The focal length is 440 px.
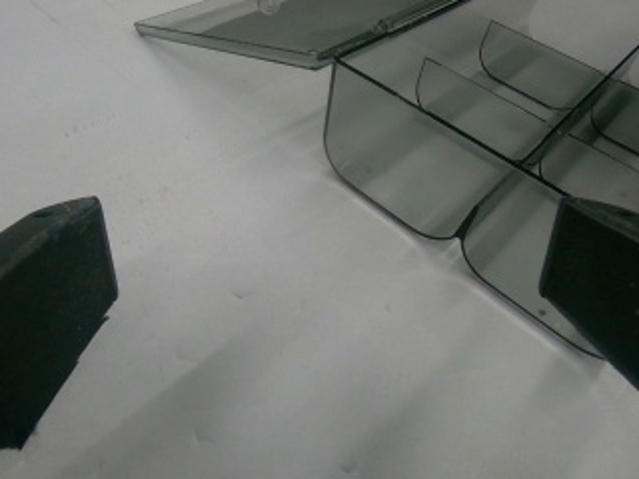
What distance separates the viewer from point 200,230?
0.468ft

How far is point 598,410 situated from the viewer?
0.406ft

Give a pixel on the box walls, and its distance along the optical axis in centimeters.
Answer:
(402, 170), 14.3 centimeters

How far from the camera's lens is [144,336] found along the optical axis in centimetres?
11.8

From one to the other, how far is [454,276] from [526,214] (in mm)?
33

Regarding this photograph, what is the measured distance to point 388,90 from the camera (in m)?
0.129

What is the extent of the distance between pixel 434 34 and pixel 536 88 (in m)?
0.083

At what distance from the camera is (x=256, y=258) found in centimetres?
13.9

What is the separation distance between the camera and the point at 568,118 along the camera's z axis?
179 mm

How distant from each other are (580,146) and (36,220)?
0.700 ft

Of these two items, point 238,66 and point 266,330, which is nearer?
point 266,330

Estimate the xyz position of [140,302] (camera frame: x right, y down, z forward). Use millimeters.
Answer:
(-52, 18, 124)

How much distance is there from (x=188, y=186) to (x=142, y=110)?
0.159ft

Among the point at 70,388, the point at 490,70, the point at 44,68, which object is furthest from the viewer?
the point at 490,70

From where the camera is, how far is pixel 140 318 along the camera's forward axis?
0.121 meters

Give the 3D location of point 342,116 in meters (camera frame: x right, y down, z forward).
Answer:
(0.008, -0.041, 0.146)

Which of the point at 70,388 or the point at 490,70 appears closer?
the point at 70,388

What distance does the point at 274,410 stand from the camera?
0.364 ft
